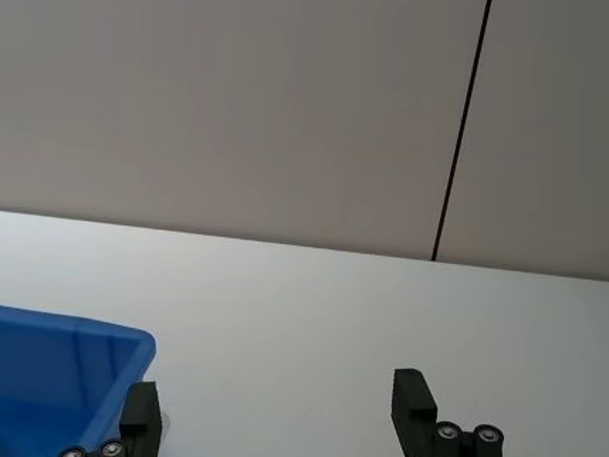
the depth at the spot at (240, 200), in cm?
57.8 cm
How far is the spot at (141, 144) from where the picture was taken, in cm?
56.0 cm
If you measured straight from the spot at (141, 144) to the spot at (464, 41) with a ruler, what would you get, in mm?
318 mm
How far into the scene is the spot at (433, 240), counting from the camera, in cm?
57.9 cm
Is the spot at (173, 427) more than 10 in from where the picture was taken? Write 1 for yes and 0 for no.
1
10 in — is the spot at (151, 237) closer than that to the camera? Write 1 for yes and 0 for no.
0
